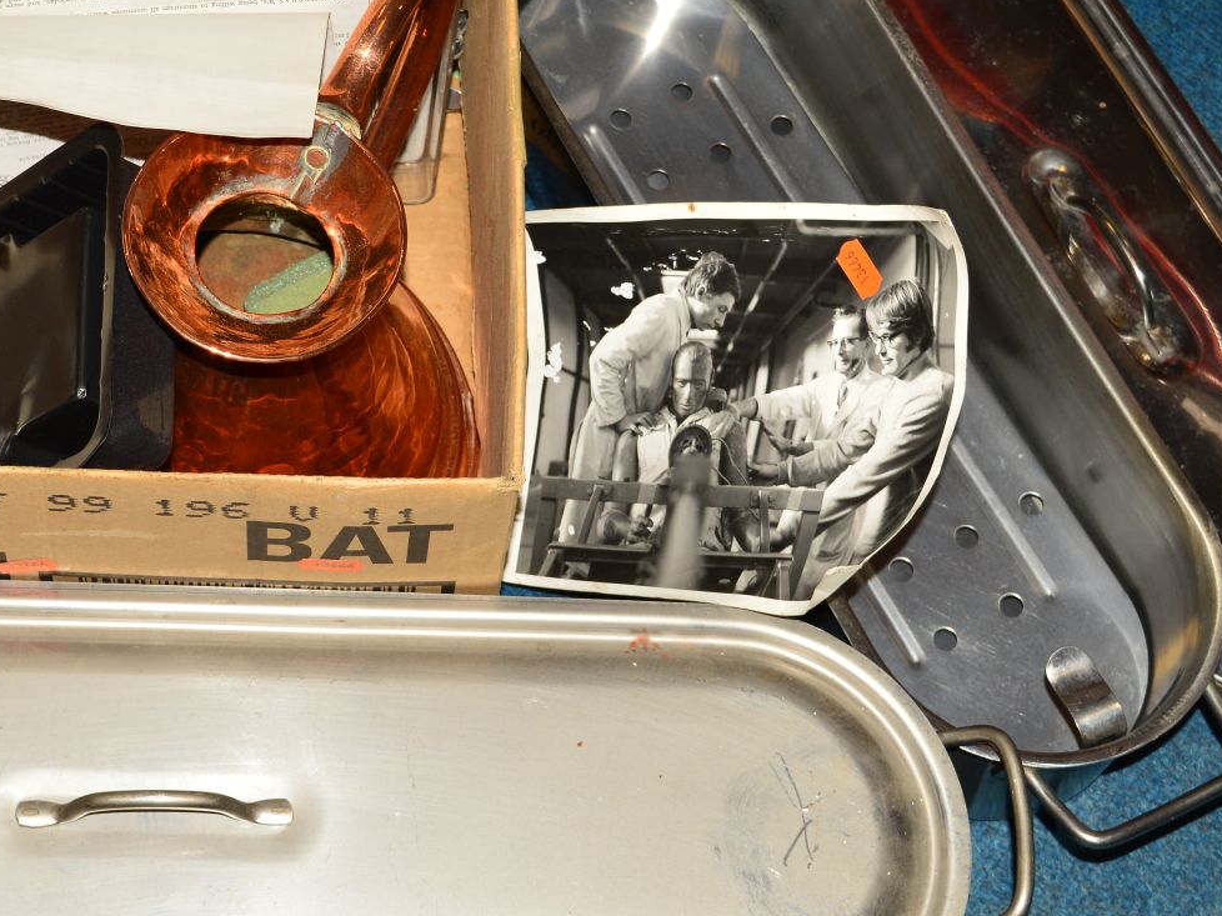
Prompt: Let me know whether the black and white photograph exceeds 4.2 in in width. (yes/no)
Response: Yes.

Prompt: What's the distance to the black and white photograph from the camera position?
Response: Maybe 45.0 in.

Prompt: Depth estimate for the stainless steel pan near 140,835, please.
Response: Depth: 42.3 in.

